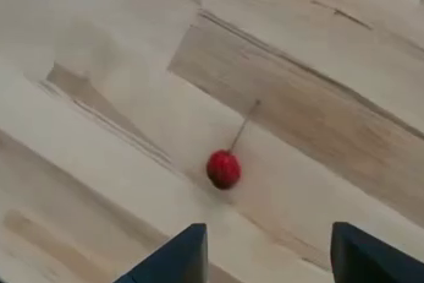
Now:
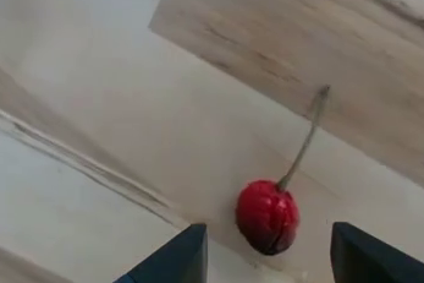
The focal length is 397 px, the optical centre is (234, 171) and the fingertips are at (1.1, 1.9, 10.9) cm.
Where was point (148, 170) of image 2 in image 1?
[161, 142]
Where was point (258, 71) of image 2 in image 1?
[222, 92]
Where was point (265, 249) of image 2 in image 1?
[222, 187]
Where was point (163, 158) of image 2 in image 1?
[169, 136]
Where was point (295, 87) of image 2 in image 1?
[241, 100]
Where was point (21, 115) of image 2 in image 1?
[101, 111]
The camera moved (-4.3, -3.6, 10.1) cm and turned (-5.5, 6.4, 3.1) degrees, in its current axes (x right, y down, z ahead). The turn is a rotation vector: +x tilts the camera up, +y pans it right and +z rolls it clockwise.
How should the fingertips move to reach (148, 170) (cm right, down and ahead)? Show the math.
In image 1: (161, 142)
Lens distortion: small
With the camera's turn undone = (161, 142) rotated by (5.5, -6.4, -3.1) degrees = (110, 107)
Shift in y = 107 − 170 = -63 px
Pixels from centre = 107 − 171 = -64 px
Depth = (focal length × move down − pixels from centre × move ahead) ÷ shift = (397 × (-3.6) − (-64) × 10.1) ÷ (-63) = (-1429.2 − (-646.4)) ÷ (-63) = -782.8 ÷ (-63) = 12.4 cm
Right of the camera = (x − centre x) × depth ÷ focal length = (148 − 234) × 12.4 ÷ 397 = -2.7 cm
Down from the camera = (y − centre y) × depth ÷ focal length = (170 − 171) × 12.4 ÷ 397 = 0.0 cm
Offset = (right, down, depth) − fingertips = (-2.7, 0.0, 12.4) − (1.1, 1.9, 10.9) = (-3.8, -1.9, 1.5) cm
Would closing now pinch that exact spot? no
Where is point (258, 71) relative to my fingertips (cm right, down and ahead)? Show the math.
In image 1: (222, 92)
Lens distortion: small
With the camera's turn undone = (222, 92) rotated by (5.5, -6.4, -3.1) degrees = (171, 52)
Shift in x = 171 − 258 = -87 px
Pixels from centre = 171 − 234 = -63 px
Depth = (focal length × move right − pixels from centre × move ahead) ÷ shift = (397 × (-4.3) − (-63) × 10.1) ÷ (-87) = (-1707.1 − (-636.3)) ÷ (-87) = -1070.8 ÷ (-87) = 12.3 cm
Right of the camera = (x − centre x) × depth ÷ focal length = (258 − 234) × 12.3 ÷ 397 = 0.7 cm
Down from the camera = (y − centre y) × depth ÷ focal length = (71 − 171) × 12.3 ÷ 397 = -3.1 cm
Offset = (right, down, depth) − fingertips = (0.7, -3.1, 12.3) − (1.1, 1.9, 10.9) = (-0.4, -5.0, 1.4) cm
Would closing now pinch that exact spot? no
